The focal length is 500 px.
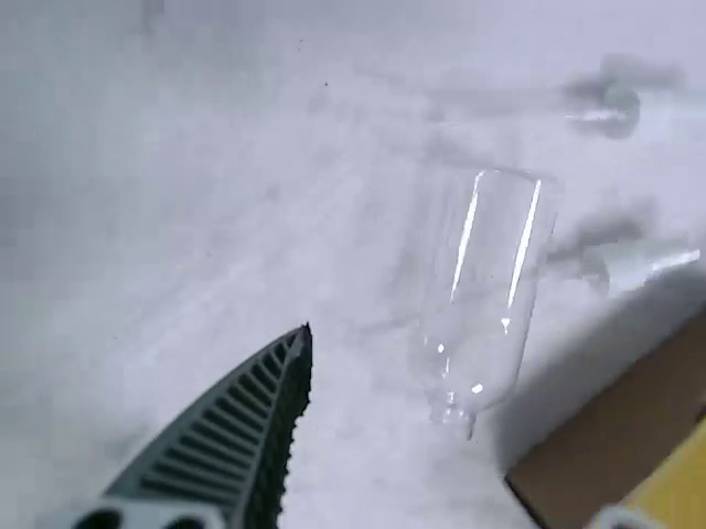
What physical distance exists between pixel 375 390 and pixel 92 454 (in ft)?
0.393

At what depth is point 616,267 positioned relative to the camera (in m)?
0.226

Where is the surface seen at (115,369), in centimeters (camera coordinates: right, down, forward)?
(-9.5, 4.0, 20.0)

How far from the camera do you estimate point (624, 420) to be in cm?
23.1

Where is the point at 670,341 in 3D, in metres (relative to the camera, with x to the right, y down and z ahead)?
(0.157, 0.036, 0.248)

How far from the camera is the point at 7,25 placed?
0.554 ft

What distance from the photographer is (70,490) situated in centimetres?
20.2

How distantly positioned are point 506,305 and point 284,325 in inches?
4.03

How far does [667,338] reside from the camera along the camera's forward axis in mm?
249

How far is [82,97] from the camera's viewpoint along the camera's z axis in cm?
17.9

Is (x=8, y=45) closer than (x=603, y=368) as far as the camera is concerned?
Yes

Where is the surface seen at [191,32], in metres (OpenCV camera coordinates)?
(-0.060, -0.087, 0.184)

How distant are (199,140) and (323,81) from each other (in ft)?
0.175

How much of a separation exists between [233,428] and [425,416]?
0.506 ft

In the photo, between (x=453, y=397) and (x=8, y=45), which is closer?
(x=8, y=45)

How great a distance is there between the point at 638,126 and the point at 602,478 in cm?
15.5

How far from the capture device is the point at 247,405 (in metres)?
0.102

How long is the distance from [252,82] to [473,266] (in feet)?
0.395

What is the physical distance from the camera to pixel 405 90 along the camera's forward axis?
0.201m

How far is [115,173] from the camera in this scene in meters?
0.186
